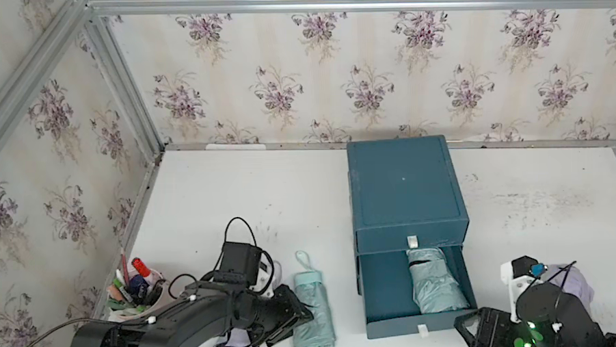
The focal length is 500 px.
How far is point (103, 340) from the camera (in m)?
0.47
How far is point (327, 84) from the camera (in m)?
1.14
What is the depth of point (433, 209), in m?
0.83
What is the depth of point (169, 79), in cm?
112.7
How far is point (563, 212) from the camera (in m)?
1.12
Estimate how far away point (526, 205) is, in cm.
111.9
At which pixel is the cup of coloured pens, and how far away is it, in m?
(132, 280), 0.879 m
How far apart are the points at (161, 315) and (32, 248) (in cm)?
44.7
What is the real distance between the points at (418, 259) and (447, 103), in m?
0.46
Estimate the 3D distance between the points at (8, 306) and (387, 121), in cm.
82.6
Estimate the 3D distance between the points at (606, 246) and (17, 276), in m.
1.09
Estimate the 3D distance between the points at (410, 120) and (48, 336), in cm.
91.6
